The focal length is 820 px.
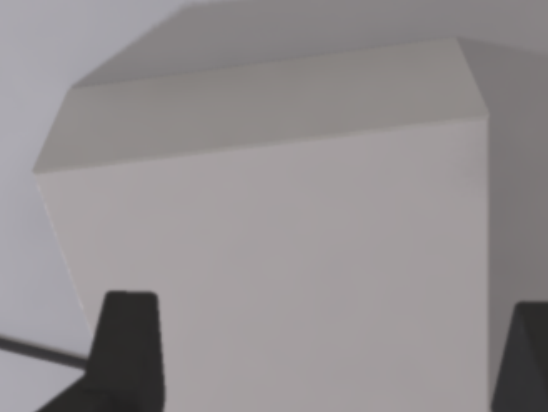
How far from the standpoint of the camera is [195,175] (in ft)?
0.716

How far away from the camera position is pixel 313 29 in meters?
0.245

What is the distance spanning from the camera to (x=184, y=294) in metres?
0.243

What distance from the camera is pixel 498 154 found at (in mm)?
271

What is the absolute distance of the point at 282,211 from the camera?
0.738ft

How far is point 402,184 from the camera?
0.721 feet

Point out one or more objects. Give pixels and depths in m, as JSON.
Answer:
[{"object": "box", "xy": [297, 286], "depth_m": 0.241}]
